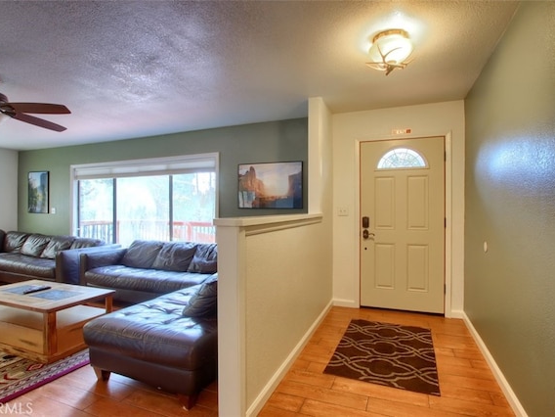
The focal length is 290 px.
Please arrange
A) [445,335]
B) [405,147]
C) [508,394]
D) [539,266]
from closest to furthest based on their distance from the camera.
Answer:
[539,266] < [508,394] < [445,335] < [405,147]

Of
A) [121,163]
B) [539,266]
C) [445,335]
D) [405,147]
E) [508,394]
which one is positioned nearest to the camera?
[539,266]

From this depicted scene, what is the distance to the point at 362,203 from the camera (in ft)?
11.7

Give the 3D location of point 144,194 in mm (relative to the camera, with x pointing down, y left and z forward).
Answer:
(-244, 2271, 5034)

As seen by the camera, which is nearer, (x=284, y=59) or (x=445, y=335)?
(x=284, y=59)

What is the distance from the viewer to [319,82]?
106 inches

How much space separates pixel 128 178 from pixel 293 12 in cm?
440

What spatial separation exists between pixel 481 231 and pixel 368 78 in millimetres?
1685

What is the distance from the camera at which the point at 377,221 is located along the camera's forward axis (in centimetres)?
350

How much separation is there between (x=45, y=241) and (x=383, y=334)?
18.1 ft

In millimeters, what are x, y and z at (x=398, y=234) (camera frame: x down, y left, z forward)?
(309, -1455, 3421)

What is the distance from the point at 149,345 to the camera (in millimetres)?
1824

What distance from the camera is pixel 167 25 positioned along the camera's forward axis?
1856 mm

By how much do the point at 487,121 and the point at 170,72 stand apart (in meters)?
2.68

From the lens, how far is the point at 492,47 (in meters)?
2.06

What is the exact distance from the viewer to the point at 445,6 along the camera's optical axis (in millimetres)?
1657

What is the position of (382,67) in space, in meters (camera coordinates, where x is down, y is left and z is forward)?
(-1.04, -0.78, 2.11)

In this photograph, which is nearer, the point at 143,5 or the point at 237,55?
the point at 143,5

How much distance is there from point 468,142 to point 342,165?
1.36 m

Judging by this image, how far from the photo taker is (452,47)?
6.80 feet

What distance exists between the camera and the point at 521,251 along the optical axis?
5.42 ft

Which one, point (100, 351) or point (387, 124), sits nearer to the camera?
point (100, 351)

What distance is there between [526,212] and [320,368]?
5.75ft
